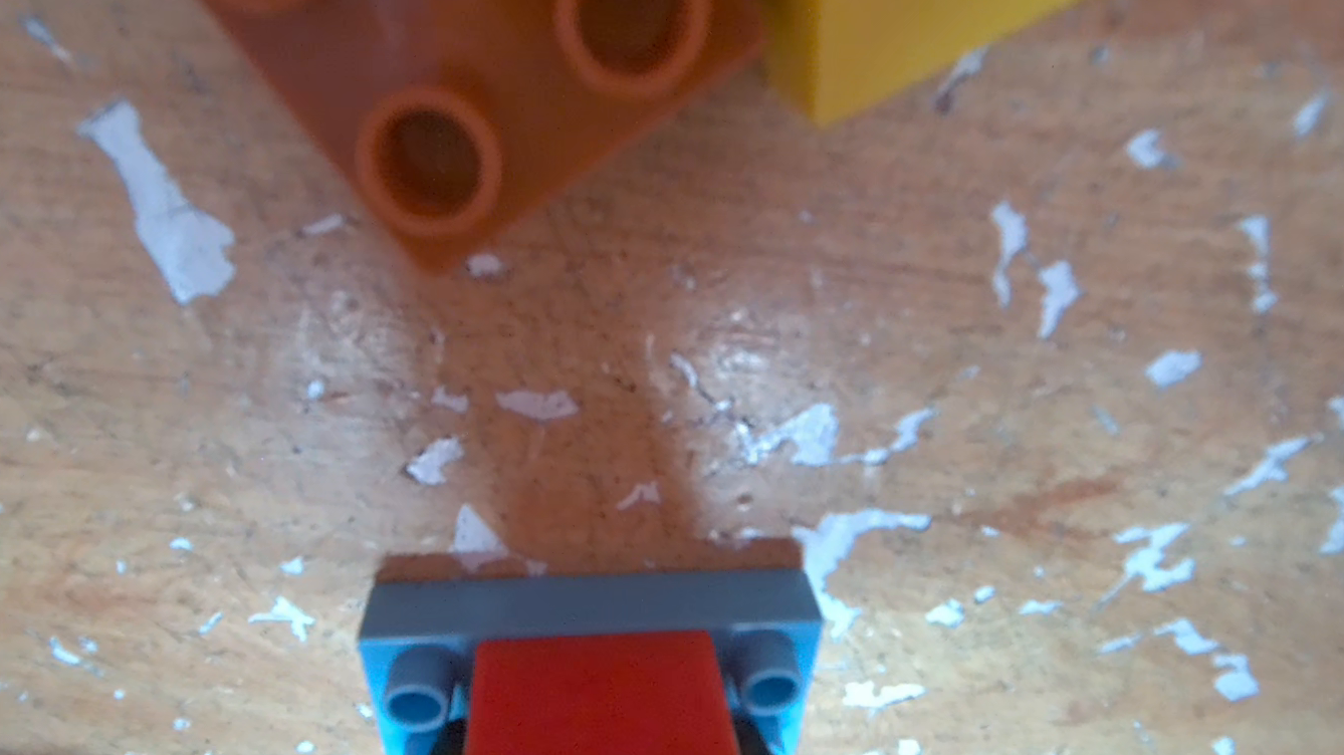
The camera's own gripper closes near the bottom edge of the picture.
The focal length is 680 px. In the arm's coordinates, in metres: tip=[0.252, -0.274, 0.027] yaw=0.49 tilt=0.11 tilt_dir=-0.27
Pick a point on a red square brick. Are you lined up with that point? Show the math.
Red square brick: at (603, 746)
Spot straight below the gripper: (591, 750)
Offset right in the image ≈ 0.000 m
Offset up in the image ≈ 0.017 m
Image right, in the arm's axes = (cos(yaw), sin(yaw)) = (cos(0.49), sin(0.49)) = (0.882, 0.471)
Image up, in the arm's axes = (-sin(yaw), cos(yaw)) = (-0.471, 0.882)
Move = offset right * image right + offset up * image up = 0.000 * (0.882, 0.471) + 0.017 * (-0.471, 0.882) = (-0.008, 0.015) m
Target = tip + move = (0.252, -0.274) + (-0.008, 0.015) = (0.244, -0.259) m
Distance to move = sqrt((-0.008)^2 + 0.015^2) = 0.017 m
Lined up (within 0.02 m)? 0.017 < 0.02, so yes
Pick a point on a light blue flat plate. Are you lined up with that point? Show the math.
Light blue flat plate: at (588, 610)
Spot straight below the gripper: (591, 750)
Offset right in the image ≈ 0.000 m
Offset up in the image ≈ 0.018 m
Image right, in the arm's axes = (cos(yaw), sin(yaw)) = (cos(0.49), sin(0.49)) = (0.882, 0.471)
Image up, in the arm's axes = (-sin(yaw), cos(yaw)) = (-0.471, 0.882)
Move = offset right * image right + offset up * image up = 0.000 * (0.882, 0.471) + 0.018 * (-0.471, 0.882) = (-0.008, 0.016) m
Target = tip + move = (0.252, -0.274) + (-0.008, 0.016) = (0.244, -0.258) m
Distance to move = sqrt((-0.008)^2 + 0.016^2) = 0.018 m
Lined up (within 0.02 m)? 0.018 < 0.02, so yes
